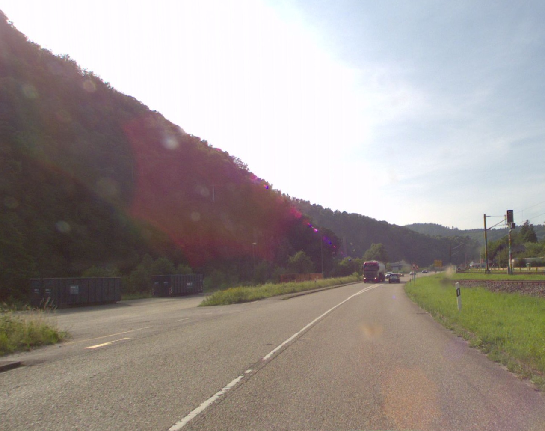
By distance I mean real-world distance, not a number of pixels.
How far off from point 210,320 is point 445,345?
9281 mm

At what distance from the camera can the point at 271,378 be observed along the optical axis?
613 cm

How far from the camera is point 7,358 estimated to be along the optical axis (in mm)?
9239

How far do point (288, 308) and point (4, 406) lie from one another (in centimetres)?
1484

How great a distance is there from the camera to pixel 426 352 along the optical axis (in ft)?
24.6

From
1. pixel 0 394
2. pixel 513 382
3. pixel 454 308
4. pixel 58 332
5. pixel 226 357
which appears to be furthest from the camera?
pixel 454 308

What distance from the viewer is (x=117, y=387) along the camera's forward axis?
20.3 feet

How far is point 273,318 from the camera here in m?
15.4

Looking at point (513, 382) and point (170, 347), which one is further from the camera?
point (170, 347)

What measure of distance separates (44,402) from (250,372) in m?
2.64

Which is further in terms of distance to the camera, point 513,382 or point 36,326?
point 36,326

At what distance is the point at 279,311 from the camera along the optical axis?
59.2ft

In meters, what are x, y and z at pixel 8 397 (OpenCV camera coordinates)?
(-3.38, 2.41, 6.09)

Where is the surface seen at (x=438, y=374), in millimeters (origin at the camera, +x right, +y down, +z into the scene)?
(2497, 2333, 5642)

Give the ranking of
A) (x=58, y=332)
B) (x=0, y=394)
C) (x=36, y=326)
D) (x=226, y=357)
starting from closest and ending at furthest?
(x=0, y=394)
(x=226, y=357)
(x=36, y=326)
(x=58, y=332)

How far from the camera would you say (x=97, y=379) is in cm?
680

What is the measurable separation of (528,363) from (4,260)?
94811 mm

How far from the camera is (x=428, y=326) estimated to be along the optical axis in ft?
36.6

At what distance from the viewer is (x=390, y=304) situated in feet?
68.4

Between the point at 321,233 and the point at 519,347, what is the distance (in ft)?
181

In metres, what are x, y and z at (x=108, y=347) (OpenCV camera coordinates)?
(-3.54, 2.96, 10.04)

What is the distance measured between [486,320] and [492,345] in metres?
2.57

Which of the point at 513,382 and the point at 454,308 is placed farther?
the point at 454,308
